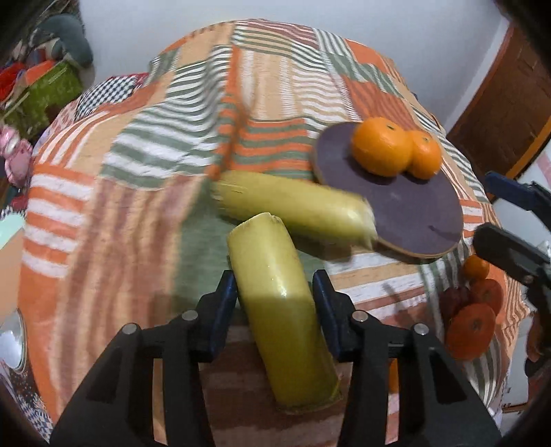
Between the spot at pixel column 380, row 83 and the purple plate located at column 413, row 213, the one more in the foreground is the purple plate located at column 413, row 213.
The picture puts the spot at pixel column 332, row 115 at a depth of 25.6 cm.
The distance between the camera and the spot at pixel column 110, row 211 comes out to 13.9 cm.
